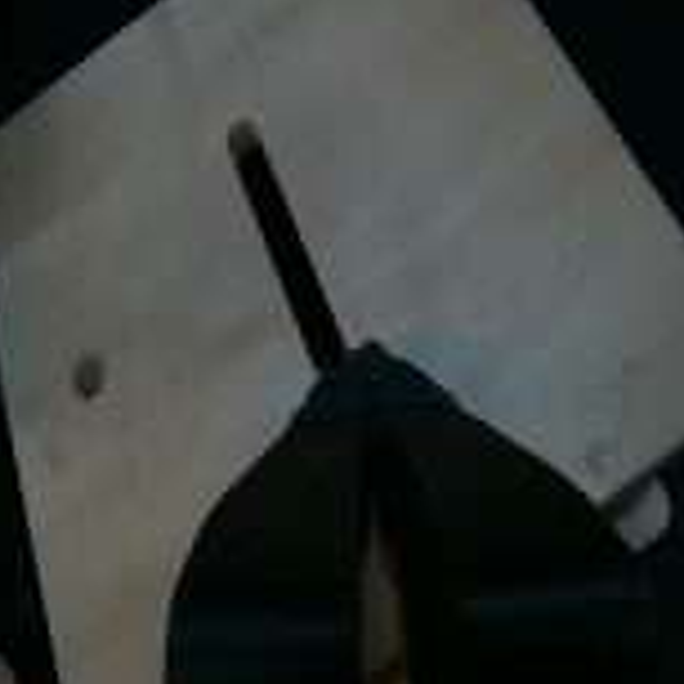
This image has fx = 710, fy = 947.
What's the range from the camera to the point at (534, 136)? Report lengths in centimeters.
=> 16.0 cm.
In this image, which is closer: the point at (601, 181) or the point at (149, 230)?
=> The point at (601, 181).
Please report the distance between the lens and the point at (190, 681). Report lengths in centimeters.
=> 7.0 cm.
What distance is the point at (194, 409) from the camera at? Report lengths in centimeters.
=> 16.1 cm.
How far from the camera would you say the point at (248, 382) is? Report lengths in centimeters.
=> 15.9 cm.
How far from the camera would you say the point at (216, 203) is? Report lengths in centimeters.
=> 17.6 cm.
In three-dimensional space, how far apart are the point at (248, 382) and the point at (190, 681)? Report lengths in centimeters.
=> 9.1 cm.
